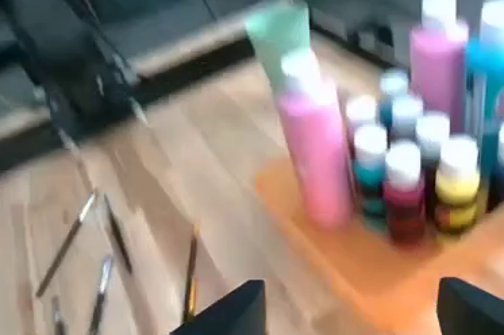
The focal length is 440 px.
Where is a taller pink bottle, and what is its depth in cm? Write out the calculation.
Location: (439, 35)
Edge pixels: (409, 58), (463, 61)
Apparent size = √((463 − 409)² + (61 − 58)²) = 54 px
Physical size ≈ 4.6 cm
Distance = focal length × physical size ÷ apparent size = 440 × 4.6 ÷ 54 = 37.5 cm
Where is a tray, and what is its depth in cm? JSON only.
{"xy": [383, 277], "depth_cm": 38.2}
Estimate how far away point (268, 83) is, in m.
0.651
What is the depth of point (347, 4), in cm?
287.6
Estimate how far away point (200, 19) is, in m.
3.187
